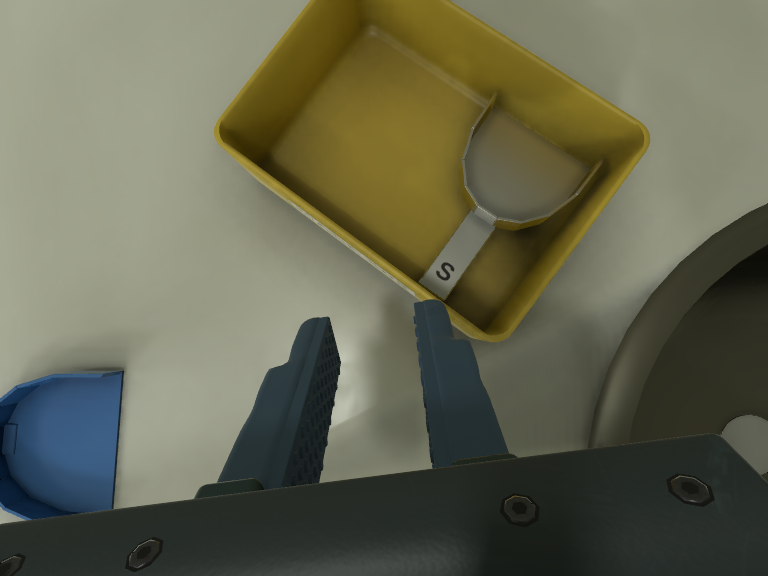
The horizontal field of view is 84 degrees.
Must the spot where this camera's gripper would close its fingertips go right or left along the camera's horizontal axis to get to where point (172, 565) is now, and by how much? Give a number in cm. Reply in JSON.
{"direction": "left", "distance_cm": 2.5}

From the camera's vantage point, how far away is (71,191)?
26.6 cm

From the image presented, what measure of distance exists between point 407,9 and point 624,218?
0.536ft

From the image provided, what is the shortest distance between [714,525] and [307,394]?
0.272ft

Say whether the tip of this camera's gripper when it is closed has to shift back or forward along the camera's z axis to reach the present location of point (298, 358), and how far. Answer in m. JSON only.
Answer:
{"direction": "back", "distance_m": 0.028}

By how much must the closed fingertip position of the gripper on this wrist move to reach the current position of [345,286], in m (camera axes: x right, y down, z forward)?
(-0.020, -0.017, 0.096)

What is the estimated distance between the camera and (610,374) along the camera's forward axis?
232 millimetres

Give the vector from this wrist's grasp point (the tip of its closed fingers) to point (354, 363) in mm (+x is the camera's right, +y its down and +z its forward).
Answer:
(-14, 27, 92)

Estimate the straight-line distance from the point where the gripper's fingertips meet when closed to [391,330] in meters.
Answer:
0.093

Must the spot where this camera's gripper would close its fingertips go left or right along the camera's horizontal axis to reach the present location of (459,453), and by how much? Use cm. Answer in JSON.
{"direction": "right", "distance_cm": 1.7}

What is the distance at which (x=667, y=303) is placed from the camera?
23.1cm

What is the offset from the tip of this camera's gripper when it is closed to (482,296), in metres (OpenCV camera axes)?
(0.058, -0.011, 0.087)

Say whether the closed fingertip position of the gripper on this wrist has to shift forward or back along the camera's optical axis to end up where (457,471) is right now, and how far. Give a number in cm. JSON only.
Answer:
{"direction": "back", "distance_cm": 9.1}

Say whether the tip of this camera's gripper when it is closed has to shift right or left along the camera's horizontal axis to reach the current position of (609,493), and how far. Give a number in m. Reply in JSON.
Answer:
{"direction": "right", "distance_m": 0.031}

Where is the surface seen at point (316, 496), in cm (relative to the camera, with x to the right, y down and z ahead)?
(-1.0, 3.0, 6.2)

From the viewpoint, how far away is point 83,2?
0.278 m

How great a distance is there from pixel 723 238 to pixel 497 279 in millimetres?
123

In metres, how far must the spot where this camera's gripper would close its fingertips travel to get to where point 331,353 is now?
0.020

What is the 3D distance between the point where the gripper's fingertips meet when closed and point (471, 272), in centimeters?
10.6

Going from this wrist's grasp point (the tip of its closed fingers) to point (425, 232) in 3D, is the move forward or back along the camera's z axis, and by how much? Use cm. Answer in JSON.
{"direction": "forward", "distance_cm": 9.3}
